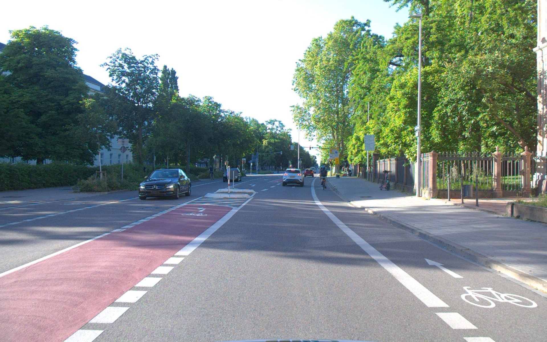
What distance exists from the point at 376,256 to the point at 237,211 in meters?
8.47

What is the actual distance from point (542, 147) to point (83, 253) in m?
20.1

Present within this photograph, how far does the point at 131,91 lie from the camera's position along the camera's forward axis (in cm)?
3543

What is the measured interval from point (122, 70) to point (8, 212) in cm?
2277

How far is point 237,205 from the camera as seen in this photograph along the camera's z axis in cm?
1811

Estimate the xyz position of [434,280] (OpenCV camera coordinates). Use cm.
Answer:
(211, 143, 617)

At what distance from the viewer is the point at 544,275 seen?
6245 millimetres

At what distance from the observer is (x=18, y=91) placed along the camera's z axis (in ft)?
136

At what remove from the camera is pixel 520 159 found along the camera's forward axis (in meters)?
20.6

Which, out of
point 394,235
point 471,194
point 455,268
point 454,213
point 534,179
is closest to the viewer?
point 455,268

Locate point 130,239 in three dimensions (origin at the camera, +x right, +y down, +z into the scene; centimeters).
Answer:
(-300, 138, 937)

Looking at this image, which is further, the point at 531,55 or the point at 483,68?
the point at 531,55

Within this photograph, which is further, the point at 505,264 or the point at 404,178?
the point at 404,178

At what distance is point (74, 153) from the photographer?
1540 inches

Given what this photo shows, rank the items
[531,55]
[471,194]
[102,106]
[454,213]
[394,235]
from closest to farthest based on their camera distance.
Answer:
[394,235], [454,213], [471,194], [531,55], [102,106]

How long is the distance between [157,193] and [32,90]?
25.1 metres

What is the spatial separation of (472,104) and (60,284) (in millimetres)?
19830

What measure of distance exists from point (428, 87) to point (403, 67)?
554cm

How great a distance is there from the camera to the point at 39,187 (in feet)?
105

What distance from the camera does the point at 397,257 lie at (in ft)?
25.6

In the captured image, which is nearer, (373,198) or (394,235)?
(394,235)

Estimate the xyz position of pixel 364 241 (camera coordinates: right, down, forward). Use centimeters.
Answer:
(180, 145, 955)

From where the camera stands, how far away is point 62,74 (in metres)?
40.4
